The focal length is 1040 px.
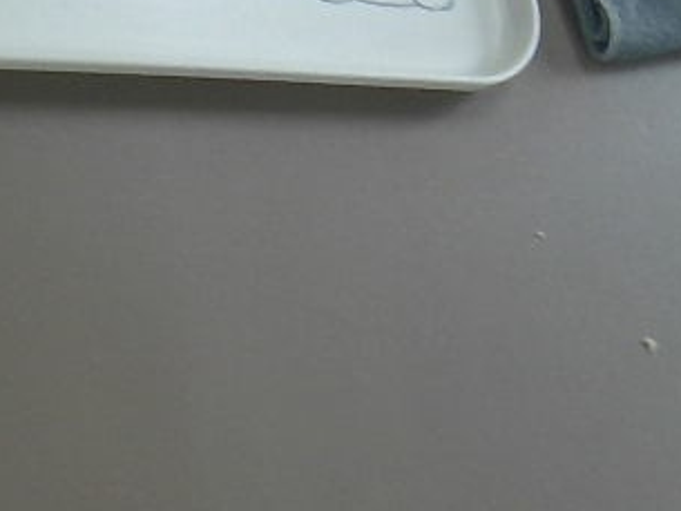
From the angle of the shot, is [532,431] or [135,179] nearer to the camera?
[135,179]

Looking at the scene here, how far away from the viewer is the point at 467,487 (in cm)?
33.3

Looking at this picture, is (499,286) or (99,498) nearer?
(99,498)

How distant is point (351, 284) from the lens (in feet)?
1.101

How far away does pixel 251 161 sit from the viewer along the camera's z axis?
333 mm

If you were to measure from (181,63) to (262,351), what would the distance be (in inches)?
3.67

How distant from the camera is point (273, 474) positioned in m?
0.302

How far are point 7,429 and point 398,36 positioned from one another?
7.60 inches

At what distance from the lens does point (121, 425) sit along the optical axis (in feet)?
0.936

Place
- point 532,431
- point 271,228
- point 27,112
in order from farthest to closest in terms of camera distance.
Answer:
point 532,431
point 271,228
point 27,112

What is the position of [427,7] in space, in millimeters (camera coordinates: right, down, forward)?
(30, -87, 384)

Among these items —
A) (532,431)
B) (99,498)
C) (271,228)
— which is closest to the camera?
(99,498)

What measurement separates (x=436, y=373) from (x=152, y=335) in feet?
0.317

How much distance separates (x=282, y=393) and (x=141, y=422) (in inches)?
1.79

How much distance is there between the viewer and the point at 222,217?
0.321m

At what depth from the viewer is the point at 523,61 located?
1.299 ft

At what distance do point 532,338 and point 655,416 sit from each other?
0.057 meters

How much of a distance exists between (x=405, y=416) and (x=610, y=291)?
0.103 metres

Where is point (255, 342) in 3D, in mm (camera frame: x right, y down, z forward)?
(-26, 26, 313)

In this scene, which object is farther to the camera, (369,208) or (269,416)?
(369,208)

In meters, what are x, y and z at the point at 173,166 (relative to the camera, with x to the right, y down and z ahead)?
(-0.051, -0.027, 0.319)

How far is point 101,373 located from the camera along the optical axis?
287 millimetres

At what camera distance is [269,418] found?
0.307m
